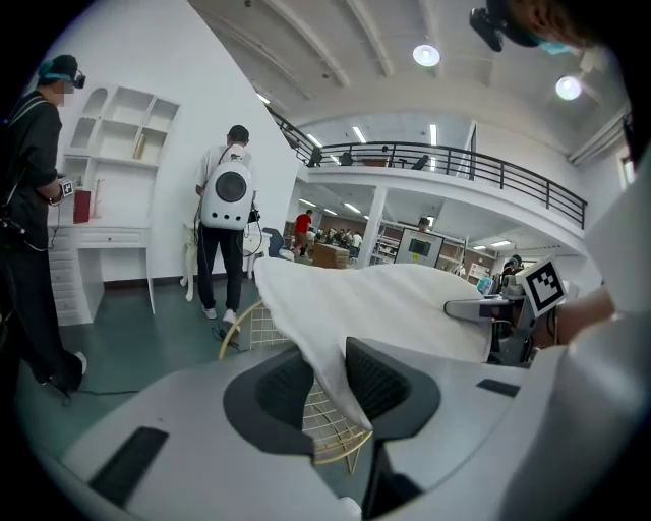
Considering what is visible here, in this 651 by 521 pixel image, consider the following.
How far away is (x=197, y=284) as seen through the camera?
5.010ft

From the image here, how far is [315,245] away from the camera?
3.993m

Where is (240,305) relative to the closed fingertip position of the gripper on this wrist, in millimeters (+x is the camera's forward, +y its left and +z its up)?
(1405, 953, -347)

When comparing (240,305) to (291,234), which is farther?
(291,234)

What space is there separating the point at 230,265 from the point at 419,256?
175.2cm

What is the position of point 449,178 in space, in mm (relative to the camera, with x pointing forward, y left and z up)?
(2244, -2289, 1713)

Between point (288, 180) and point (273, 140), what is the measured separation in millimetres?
623

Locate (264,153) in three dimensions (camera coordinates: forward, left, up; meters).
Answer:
(1.689, 0.839, 1.537)

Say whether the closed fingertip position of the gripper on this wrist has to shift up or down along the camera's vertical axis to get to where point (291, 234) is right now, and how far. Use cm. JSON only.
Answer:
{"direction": "up", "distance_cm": 120.4}

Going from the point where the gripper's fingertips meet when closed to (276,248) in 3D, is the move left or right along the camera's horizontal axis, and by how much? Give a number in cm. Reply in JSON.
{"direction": "left", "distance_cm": 79.0}

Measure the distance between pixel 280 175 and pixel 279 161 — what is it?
0.679 ft

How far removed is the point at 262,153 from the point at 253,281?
69.73 inches

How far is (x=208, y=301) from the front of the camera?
111.3 cm

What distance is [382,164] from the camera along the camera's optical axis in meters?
3.090

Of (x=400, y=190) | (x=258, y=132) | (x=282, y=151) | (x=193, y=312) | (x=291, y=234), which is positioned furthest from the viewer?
(x=291, y=234)

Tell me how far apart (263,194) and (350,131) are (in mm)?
4772

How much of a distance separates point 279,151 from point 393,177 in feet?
7.416

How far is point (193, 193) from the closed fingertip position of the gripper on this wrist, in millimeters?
2019

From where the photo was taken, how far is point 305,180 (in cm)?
377.2

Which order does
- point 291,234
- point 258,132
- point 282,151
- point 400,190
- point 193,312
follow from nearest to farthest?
1. point 193,312
2. point 258,132
3. point 282,151
4. point 400,190
5. point 291,234

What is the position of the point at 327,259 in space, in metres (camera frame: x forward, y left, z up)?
(3.840, 0.029, 0.216)

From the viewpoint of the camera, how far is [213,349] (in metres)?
0.884

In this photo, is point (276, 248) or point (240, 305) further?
point (276, 248)

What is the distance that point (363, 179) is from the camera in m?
3.080

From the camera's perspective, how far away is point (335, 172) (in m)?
3.362

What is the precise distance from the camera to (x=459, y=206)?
2.544 m

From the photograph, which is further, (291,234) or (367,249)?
(291,234)
